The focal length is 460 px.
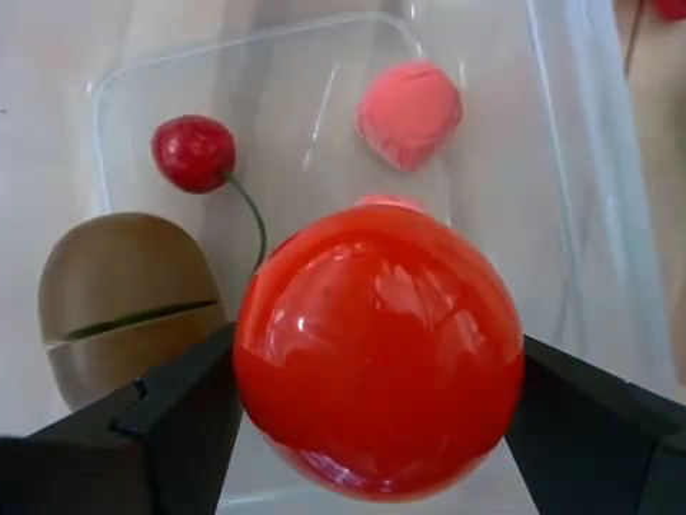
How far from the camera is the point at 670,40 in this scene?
16.2 centimetres

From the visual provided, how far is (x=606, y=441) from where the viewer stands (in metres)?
0.07

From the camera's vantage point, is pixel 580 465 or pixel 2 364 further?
pixel 2 364

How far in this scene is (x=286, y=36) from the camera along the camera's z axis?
0.17m

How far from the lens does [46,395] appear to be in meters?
0.17

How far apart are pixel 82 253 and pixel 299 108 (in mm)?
87

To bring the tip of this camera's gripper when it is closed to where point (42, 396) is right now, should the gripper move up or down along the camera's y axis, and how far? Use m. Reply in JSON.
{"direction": "down", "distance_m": 0.033}

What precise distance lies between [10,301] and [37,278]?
0.01 m

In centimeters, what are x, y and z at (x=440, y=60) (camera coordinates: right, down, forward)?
(3.4, -6.9, 16.4)

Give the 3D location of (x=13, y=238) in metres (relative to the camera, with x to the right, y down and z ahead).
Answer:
(-0.125, -0.007, 0.169)

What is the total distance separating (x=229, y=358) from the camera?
86 mm

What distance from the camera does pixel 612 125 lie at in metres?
0.16

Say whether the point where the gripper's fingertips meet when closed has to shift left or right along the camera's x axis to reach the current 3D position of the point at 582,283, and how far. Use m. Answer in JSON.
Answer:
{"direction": "right", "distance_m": 0.077}

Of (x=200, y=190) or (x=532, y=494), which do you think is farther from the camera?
(x=200, y=190)

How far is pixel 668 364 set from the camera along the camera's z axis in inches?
6.38

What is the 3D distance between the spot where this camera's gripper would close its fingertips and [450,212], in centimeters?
7.3

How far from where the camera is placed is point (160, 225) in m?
0.14

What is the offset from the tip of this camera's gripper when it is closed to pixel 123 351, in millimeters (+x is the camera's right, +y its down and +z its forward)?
(-64, 5, 11)

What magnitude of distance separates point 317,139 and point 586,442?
0.415ft

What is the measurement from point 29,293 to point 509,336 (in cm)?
17.2

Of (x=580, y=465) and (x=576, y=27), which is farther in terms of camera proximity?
(x=576, y=27)

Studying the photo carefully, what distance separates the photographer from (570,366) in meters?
0.08

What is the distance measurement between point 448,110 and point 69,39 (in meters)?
0.14

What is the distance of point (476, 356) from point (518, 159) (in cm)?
10.9

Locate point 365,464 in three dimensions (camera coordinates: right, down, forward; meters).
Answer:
(0.004, 0.034, 0.076)
